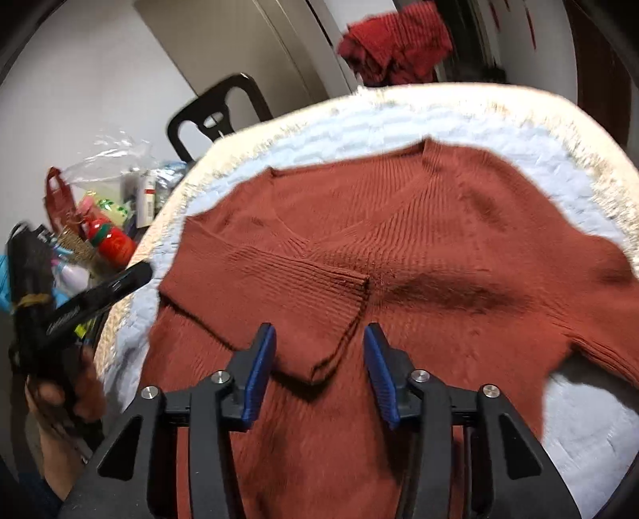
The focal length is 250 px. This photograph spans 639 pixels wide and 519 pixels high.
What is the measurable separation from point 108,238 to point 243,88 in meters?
0.584

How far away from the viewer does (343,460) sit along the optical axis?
96mm

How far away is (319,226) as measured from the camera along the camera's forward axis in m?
0.200

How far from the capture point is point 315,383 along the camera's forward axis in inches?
4.96

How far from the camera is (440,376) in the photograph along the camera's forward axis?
103 mm

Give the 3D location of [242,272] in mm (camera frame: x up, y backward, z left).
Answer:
(-3, -195, 61)

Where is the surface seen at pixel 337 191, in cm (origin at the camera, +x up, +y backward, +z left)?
(7.1, -21.9, -1.9)

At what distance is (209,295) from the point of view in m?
0.195

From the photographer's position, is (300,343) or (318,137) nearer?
(300,343)

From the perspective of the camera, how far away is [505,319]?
10.0 cm

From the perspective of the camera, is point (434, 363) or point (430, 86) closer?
point (434, 363)

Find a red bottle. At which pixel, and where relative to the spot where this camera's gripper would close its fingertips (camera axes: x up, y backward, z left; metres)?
(112, 243), offset (0.087, -0.241, 0.422)

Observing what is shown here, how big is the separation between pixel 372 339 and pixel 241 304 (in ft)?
0.358

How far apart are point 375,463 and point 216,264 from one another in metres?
0.201

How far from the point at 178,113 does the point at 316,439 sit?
955 mm

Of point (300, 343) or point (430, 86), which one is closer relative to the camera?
point (300, 343)

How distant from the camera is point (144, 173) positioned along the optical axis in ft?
1.495

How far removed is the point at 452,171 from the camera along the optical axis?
0.169 meters
